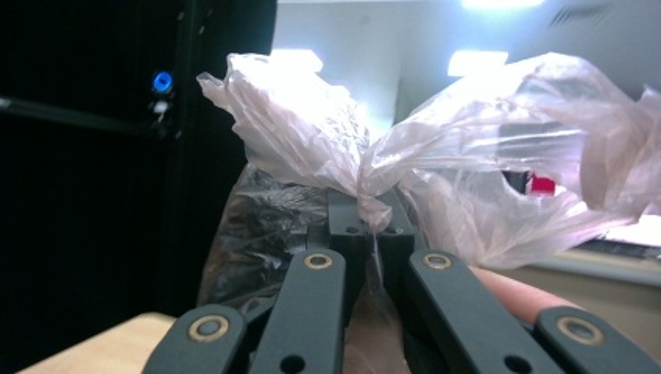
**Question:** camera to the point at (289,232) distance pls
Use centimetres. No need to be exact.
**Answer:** 11 cm.

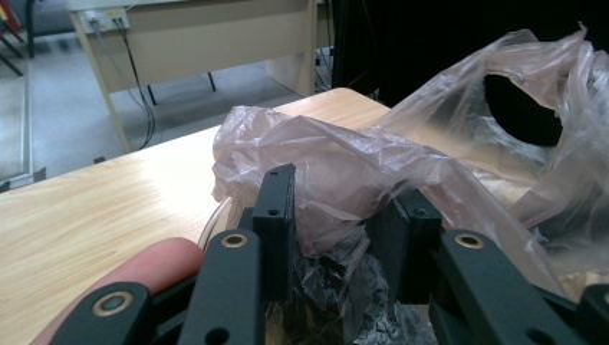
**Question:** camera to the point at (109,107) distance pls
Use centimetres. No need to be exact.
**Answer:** 151 cm.

